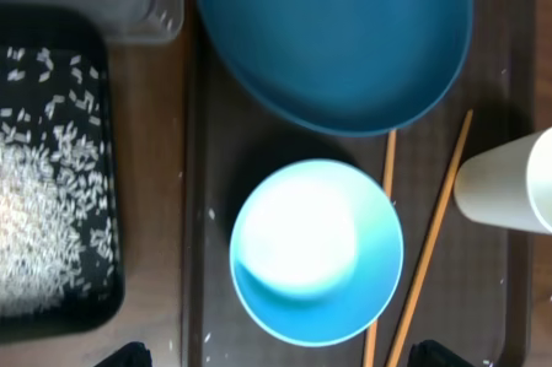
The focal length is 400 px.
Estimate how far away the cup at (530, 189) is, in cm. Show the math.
True size ≈ 6.8 cm
Endpoints: (524, 230), (540, 131)
Size in pixels = √((540 − 524)² + (230 − 131)²) = 100 px
Depth = focal length × true size ÷ size in pixels = 400 × 6.8 ÷ 100 = 27.2 cm
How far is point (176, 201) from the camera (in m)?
0.279
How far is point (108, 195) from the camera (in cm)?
26.4
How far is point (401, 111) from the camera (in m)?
0.284
